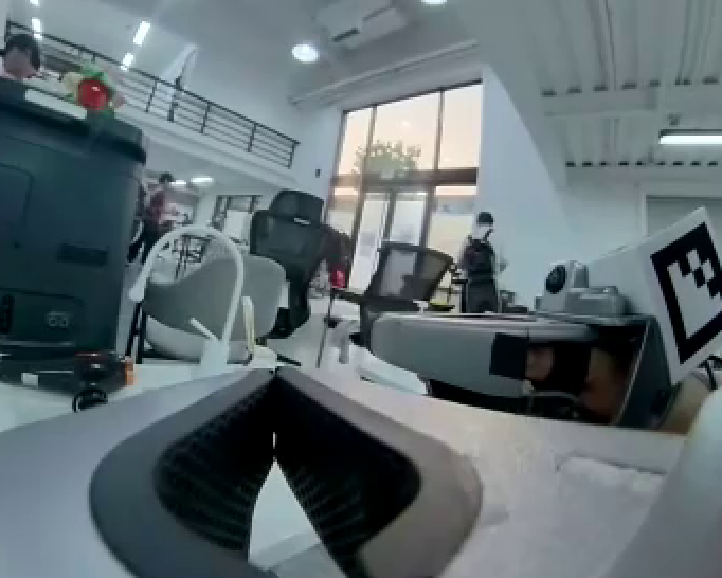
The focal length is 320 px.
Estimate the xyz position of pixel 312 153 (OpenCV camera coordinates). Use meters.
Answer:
(-1.024, -3.045, 6.757)

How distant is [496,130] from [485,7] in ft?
10.949

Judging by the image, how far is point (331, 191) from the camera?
692.2cm

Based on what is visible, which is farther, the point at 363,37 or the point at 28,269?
the point at 363,37

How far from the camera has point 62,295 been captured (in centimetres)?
53.3

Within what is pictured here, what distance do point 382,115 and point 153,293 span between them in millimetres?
6479

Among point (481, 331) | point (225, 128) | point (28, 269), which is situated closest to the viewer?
point (481, 331)

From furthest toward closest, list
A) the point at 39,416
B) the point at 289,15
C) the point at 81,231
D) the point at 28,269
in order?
the point at 289,15, the point at 81,231, the point at 28,269, the point at 39,416

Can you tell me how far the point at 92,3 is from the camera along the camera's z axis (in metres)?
2.715

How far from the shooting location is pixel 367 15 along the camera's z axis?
419.3cm

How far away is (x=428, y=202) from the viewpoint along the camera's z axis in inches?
221.47

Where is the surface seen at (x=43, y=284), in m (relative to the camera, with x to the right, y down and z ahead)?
(-0.669, 0.035, 0.490)

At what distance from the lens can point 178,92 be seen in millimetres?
4684

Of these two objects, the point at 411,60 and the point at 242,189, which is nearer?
the point at 411,60

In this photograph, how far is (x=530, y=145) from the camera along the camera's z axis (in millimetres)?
4298

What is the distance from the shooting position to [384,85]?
18.890 ft

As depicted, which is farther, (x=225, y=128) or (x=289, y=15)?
(x=225, y=128)

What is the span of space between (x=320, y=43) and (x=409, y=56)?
179.8 cm

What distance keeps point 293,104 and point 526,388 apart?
7710mm

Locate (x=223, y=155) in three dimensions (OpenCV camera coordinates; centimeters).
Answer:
(-275.3, -267.0, 568.9)

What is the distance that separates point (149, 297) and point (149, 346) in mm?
183

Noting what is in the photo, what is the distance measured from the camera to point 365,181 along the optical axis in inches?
252.18

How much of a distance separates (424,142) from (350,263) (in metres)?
2.729
